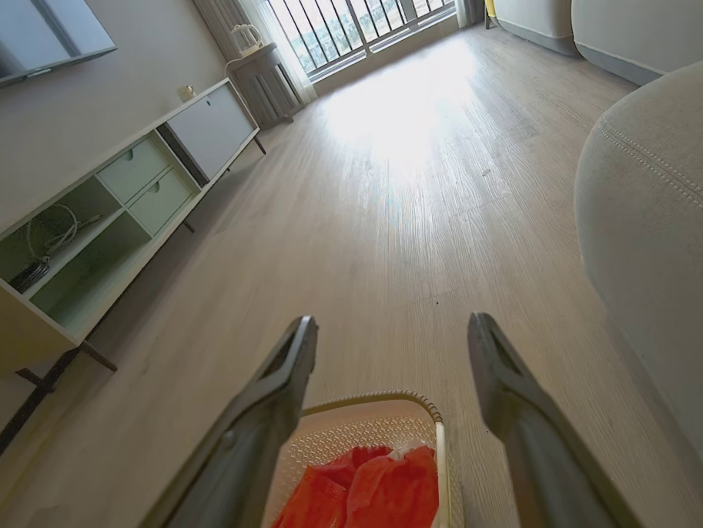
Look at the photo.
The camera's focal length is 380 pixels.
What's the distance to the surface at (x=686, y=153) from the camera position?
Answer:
Roughly 11.2 in.
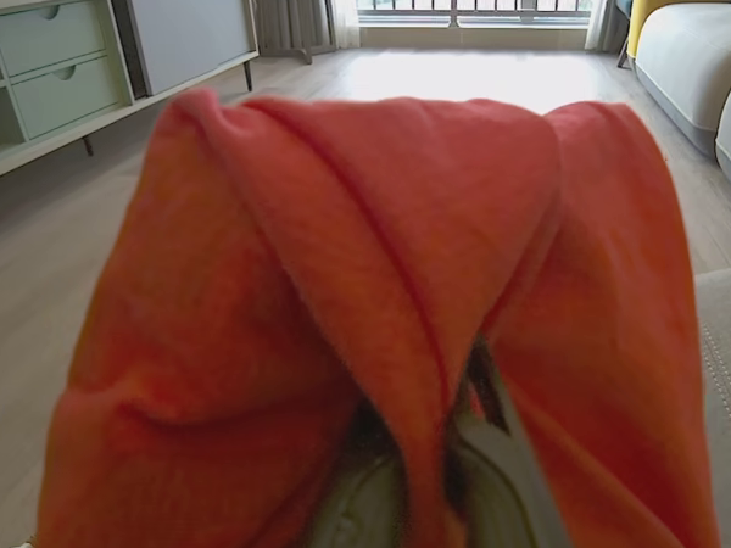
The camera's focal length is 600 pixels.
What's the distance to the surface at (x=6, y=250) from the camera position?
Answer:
Roughly 58.3 in.
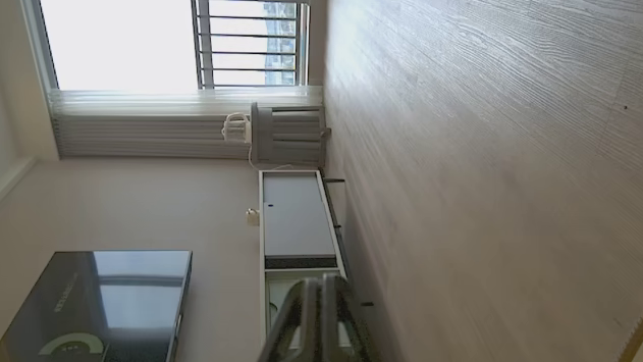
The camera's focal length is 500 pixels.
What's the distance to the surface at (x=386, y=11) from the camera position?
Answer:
Roughly 77.7 in.
